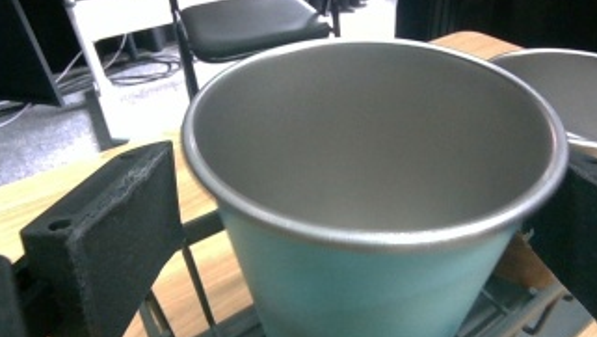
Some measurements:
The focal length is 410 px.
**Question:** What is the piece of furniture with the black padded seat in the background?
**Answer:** A chair

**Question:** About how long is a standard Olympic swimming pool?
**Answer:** An Olympic swimming pool is 50 metres long.

**Question:** Is the point at (374, 28) nearer to the camera than the point at (445, 66), or the other way round?
**Answer:** point at (445, 66)

**Question:** Can you tell how far the point at (112, 0) is from the camera? Measure in cm. Number only.
**Answer:** 148.6

**Question:** depth check: the point at (62, 118) vs the spot at (358, 298), which is farther
**Answer:** point at (62, 118)

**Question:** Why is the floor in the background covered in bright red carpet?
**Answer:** It isn't red; the carpet is grey.

**Question:** Compute the depth of the point at (542, 274) in camera coordinates. Measure in cm. Number only.
**Answer:** 17.1

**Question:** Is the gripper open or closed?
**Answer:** Open

